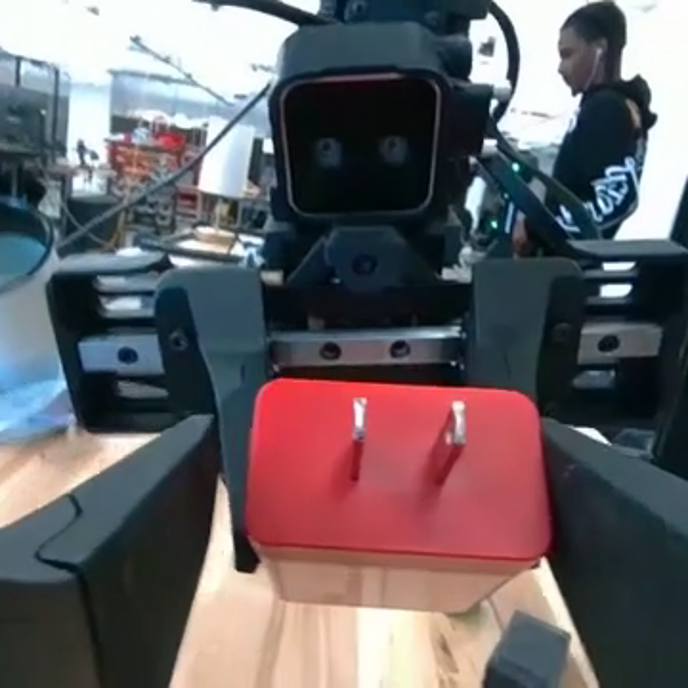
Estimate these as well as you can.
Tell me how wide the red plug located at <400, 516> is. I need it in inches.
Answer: A gripper closing on the red plug located at <400, 516> needs an opening of about 1.8 in.
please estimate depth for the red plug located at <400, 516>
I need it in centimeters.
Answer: The z-distance from the camera to the red plug located at <400, 516> is 9.1 cm.
